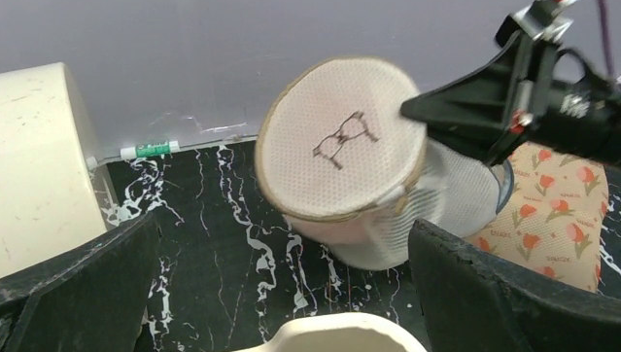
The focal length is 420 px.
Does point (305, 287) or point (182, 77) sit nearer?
point (305, 287)

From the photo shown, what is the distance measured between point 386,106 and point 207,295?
27.7 cm

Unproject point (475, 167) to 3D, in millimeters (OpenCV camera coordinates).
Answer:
(202, -10, 526)

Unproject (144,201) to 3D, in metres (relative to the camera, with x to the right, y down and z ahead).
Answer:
(-0.212, 0.033, 0.525)

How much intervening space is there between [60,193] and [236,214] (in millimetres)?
284

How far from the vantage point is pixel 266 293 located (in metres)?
0.464

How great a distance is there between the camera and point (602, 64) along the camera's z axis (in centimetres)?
76.1

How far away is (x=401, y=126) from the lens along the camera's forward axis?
0.348 meters

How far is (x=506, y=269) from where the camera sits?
9.9 centimetres

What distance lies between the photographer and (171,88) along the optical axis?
0.543 metres

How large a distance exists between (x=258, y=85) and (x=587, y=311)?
544 millimetres

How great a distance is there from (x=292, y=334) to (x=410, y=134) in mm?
182

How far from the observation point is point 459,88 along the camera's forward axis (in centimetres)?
35.2

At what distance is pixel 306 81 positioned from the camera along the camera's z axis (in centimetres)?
38.7

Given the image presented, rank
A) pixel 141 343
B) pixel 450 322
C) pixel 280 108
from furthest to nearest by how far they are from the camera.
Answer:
pixel 141 343 → pixel 280 108 → pixel 450 322

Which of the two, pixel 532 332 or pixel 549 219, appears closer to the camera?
pixel 532 332

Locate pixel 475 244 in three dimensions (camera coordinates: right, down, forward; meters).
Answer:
(0.196, 0.081, 0.509)

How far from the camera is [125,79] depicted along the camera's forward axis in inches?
20.22

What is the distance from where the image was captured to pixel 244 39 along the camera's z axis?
1.721 feet

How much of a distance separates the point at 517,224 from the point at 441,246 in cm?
46.0

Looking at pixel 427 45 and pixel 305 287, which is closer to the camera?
pixel 305 287

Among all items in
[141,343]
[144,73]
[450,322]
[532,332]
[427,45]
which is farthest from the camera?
[427,45]

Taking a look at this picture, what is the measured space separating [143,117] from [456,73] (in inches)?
18.89
